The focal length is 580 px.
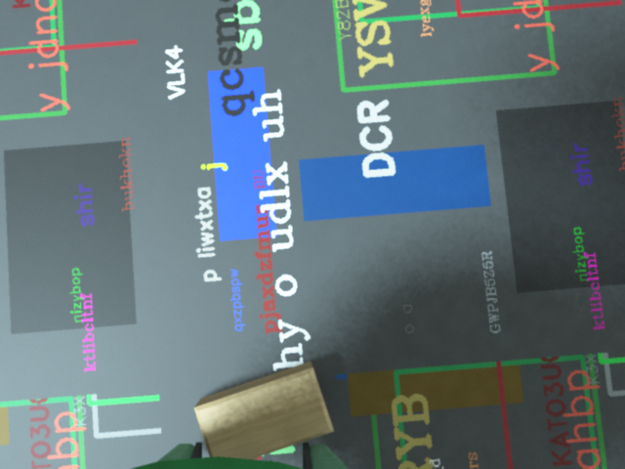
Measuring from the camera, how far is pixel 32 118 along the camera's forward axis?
0.175 metres

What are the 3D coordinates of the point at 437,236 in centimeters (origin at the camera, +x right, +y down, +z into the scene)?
(3.8, 0.1, 17.8)

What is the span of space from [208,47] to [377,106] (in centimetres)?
5.6

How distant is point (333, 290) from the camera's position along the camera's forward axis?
0.175 metres

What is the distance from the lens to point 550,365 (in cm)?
17.7

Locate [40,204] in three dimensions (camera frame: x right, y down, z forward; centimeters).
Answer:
(-8.4, -0.9, 17.3)

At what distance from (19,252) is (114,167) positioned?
39 mm

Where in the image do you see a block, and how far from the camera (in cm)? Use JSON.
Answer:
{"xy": [264, 414], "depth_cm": 15.6}

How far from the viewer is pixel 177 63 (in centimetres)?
17.9

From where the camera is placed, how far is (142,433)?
168 millimetres

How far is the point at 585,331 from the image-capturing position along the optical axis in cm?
17.8

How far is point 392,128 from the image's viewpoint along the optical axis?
0.592ft

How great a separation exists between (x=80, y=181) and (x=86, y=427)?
74 mm

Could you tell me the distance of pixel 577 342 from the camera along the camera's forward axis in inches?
7.00

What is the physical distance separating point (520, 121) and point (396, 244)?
0.178ft
